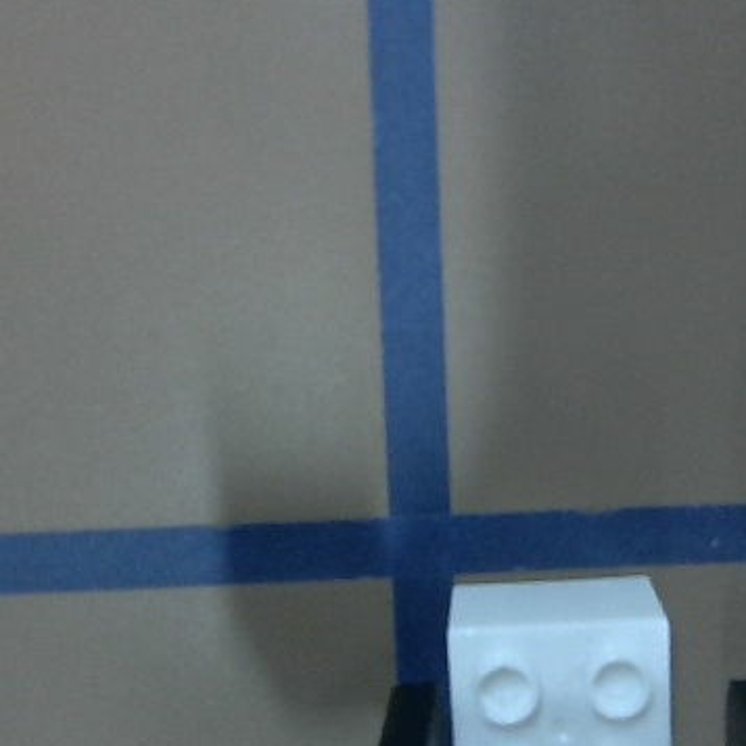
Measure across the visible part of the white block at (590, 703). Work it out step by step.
True size ≈ 3.1 cm
Edge pixels: (451, 711), (668, 699)
Apparent size = √((668 - 451)² + (711 - 699)²) = 217 px
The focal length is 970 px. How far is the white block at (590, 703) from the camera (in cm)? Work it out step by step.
Distance from the camera = focal length · true size / apparent size = 970 · 3.1 / 217 = 13.9 cm
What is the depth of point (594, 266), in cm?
15.2
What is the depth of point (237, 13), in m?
0.145
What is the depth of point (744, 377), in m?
0.155
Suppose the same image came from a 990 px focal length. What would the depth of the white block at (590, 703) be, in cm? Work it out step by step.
Distance from the camera = focal length · true size / apparent size = 990 · 3.1 / 217 = 14.1 cm
